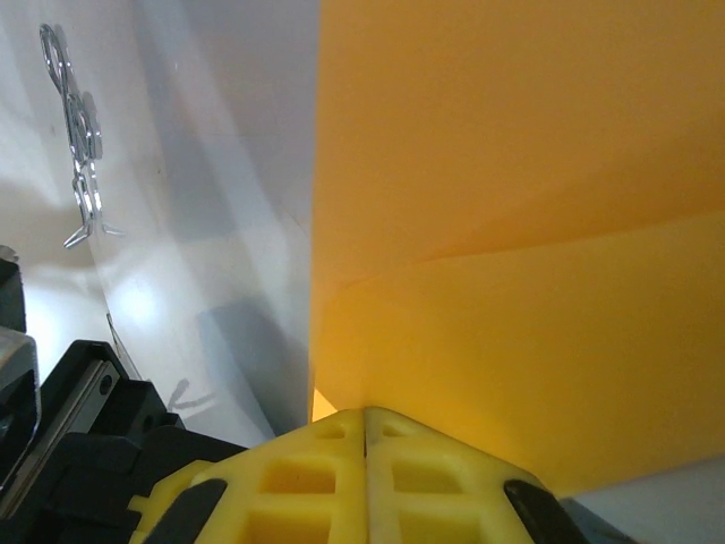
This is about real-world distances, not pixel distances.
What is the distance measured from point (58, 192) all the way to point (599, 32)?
0.689m

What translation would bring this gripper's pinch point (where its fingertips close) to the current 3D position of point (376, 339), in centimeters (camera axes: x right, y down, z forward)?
(0.2, -1.9, 0.1)

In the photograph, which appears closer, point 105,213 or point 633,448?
point 633,448

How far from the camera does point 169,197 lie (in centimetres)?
19.3

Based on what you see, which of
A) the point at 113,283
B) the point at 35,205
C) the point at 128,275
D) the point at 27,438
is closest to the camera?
the point at 27,438

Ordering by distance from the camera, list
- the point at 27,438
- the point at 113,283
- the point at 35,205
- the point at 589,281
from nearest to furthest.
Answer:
the point at 589,281, the point at 27,438, the point at 113,283, the point at 35,205

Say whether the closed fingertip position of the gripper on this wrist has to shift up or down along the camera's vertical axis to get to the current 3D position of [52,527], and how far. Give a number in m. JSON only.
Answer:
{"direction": "down", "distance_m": 0.026}

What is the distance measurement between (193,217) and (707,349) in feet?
0.538

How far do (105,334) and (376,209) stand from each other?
28.02 inches

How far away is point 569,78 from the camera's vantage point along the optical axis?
0.045 meters

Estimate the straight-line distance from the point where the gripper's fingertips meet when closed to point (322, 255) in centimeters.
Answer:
3.9

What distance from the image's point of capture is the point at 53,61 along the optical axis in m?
0.334

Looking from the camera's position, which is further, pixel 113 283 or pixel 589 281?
pixel 113 283

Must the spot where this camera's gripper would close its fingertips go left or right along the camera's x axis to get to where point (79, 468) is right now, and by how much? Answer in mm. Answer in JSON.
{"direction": "left", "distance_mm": 71}

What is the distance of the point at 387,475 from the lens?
0.065 metres

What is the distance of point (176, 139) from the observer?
0.161 metres

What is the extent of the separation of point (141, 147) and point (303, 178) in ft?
0.508

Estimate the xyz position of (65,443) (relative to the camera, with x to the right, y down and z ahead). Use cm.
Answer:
(-7.7, 4.5, 11.5)

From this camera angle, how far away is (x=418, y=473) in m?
0.072

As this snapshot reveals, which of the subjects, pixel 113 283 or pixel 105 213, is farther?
pixel 113 283

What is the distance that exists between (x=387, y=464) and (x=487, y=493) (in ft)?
0.050

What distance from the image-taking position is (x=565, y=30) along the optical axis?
1.72 inches

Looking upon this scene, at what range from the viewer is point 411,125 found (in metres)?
0.064

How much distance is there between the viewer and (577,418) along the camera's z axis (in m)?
0.061

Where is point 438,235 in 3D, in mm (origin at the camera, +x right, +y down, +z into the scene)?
(13, -6, 72)

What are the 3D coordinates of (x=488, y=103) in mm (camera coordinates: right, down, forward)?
(15, -20, 53)

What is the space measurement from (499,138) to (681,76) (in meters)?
0.019
